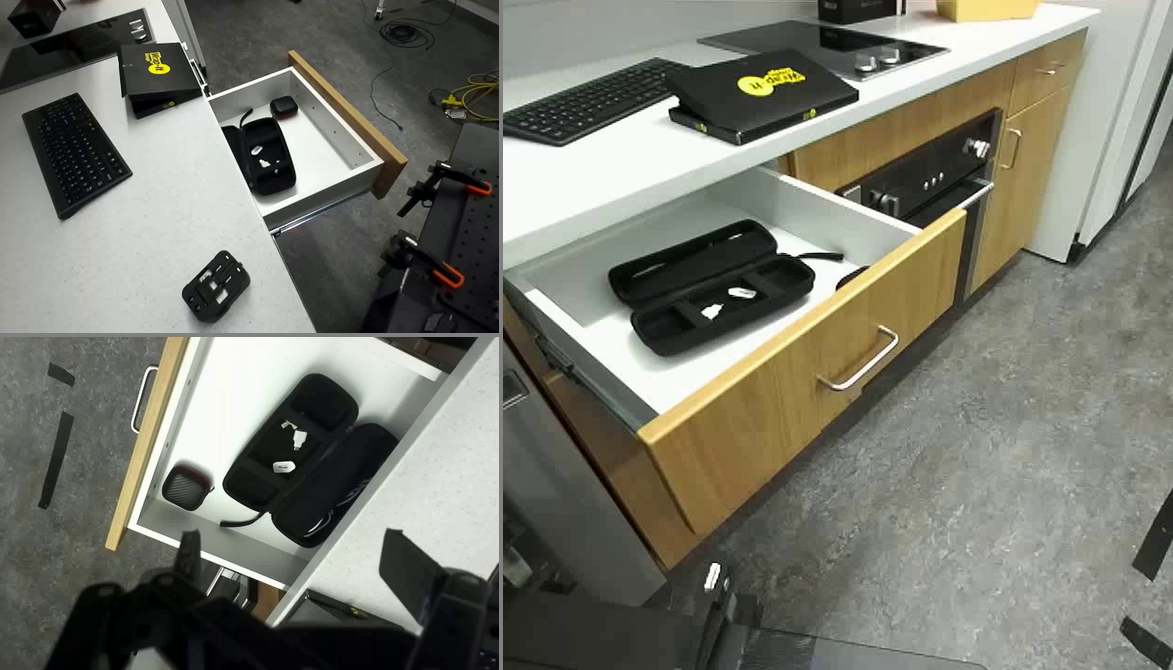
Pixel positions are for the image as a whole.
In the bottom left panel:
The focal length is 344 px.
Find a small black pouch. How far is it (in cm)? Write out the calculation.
Position in the image: (187, 488)
Edges: (167, 476), (206, 496)
Size in the image = sqrt((206 - 167)^2 + (496 - 476)^2) = 44 px
Physical size: about 7.5 cm
Distance = focal length * physical size / size in the image = 344 * 7.5 / 44 = 58.6 cm
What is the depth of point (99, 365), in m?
1.227
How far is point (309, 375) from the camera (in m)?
0.484
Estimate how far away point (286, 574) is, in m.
0.611
